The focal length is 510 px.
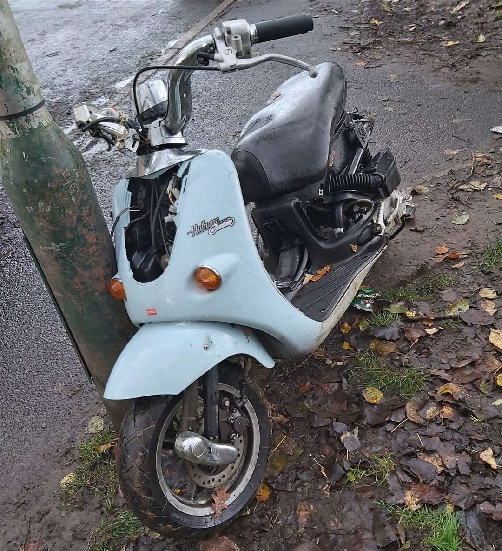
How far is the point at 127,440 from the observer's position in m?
1.94

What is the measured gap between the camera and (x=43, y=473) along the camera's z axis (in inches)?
105

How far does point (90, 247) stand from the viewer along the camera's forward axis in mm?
2107

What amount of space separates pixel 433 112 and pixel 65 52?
6.31 metres

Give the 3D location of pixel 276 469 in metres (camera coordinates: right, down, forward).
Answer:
(0.12, 0.93, 2.43)

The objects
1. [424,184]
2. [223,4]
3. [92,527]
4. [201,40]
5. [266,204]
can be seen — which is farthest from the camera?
[223,4]

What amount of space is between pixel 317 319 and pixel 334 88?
1618 mm

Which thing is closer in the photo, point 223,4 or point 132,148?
point 132,148

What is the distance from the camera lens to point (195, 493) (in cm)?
219

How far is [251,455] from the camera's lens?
2.24 meters

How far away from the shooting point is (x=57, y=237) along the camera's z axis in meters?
2.03

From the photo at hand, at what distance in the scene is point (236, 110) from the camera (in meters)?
5.82

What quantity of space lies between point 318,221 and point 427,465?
1.47m

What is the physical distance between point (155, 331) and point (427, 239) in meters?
2.33

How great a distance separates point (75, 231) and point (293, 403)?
4.71 feet

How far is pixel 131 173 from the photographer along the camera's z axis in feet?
7.31

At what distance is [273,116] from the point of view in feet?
10.0

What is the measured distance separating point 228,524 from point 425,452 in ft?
3.09

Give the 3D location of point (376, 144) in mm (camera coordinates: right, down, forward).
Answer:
(1165, -1208, 4711)

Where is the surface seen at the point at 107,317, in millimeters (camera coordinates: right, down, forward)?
(-635, 184, 2252)

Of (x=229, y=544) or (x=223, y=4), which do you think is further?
(x=223, y=4)

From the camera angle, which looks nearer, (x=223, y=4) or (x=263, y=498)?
(x=263, y=498)

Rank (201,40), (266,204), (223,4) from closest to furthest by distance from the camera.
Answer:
(201,40)
(266,204)
(223,4)
